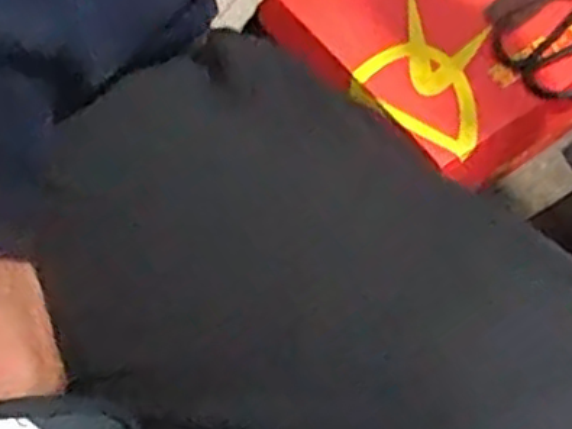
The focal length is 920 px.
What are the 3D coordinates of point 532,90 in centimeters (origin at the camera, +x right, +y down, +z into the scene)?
(17.9, -9.0, 66.0)

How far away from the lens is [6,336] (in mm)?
263

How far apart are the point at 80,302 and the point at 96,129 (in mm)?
58

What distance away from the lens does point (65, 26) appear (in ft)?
0.91

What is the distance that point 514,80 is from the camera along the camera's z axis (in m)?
0.67

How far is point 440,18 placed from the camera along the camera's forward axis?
690 millimetres

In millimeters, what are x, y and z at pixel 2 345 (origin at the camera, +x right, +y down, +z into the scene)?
(-80, 37, 261)

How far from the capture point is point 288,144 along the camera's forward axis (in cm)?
29.9

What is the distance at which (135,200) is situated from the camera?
29.3 cm

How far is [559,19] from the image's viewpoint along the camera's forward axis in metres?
0.69

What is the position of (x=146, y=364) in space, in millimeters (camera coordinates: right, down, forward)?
(-42, 45, 278)

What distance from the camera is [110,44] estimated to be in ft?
0.96

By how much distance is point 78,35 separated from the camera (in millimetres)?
282
